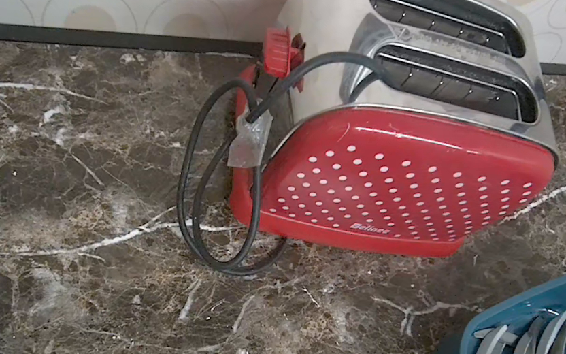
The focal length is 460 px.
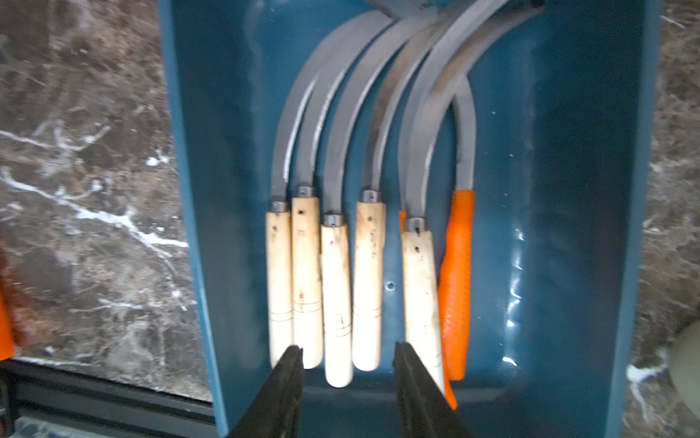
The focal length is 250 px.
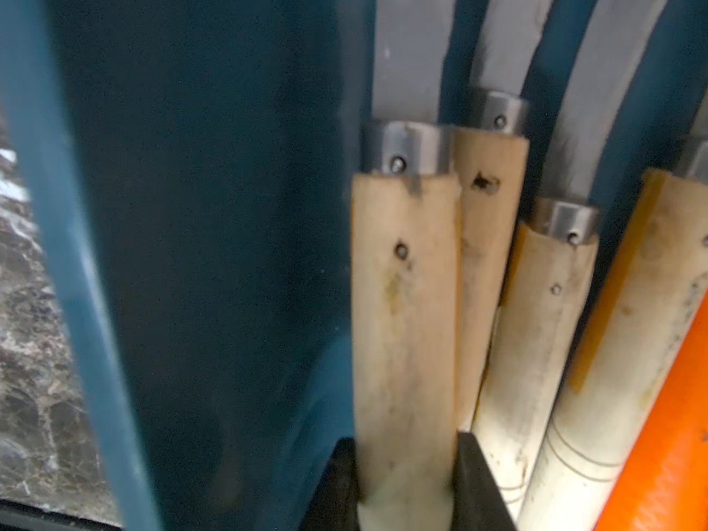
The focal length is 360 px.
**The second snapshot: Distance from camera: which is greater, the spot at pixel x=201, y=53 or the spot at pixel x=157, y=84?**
the spot at pixel x=157, y=84

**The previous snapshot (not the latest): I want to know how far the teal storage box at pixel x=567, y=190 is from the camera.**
~160 millimetres

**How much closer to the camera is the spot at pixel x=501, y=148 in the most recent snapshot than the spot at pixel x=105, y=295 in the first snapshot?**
323 millimetres

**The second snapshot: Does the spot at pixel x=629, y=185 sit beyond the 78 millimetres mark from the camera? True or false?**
true

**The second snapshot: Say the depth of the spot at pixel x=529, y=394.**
~191 millimetres

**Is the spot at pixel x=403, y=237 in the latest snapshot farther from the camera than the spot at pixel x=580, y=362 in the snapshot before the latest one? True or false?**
false

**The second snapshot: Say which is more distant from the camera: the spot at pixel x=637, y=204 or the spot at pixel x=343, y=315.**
the spot at pixel x=343, y=315

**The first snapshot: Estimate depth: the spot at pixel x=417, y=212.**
~445 millimetres

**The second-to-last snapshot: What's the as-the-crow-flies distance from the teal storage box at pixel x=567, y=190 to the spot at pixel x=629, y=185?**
~36 millimetres

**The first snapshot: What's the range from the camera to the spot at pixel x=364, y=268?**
~516 millimetres

